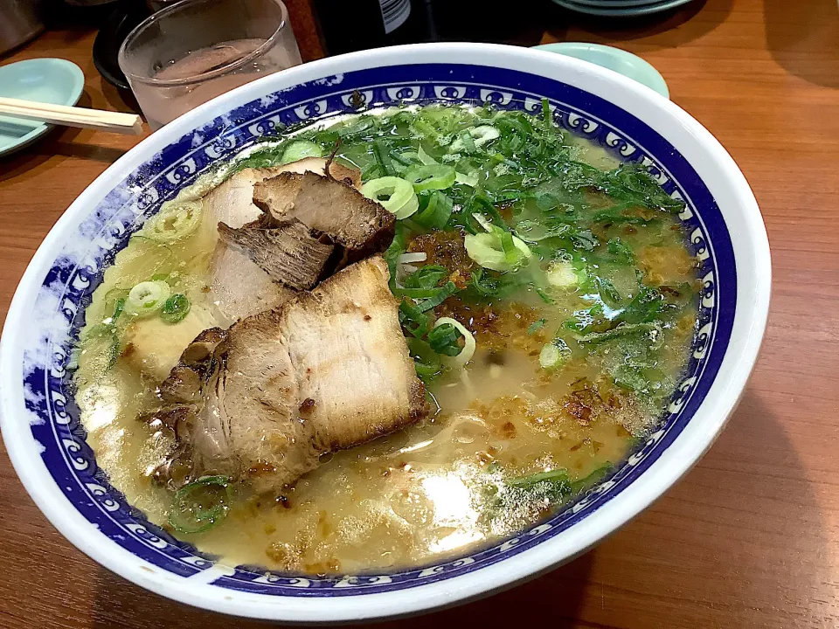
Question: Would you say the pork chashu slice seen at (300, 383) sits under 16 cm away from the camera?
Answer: No

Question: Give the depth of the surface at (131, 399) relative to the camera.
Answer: 27.1 cm

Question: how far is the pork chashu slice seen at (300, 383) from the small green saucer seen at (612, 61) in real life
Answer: 23.5 cm

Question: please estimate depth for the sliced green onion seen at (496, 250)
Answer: 28.3 cm

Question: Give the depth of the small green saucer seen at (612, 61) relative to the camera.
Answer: 39.2 cm

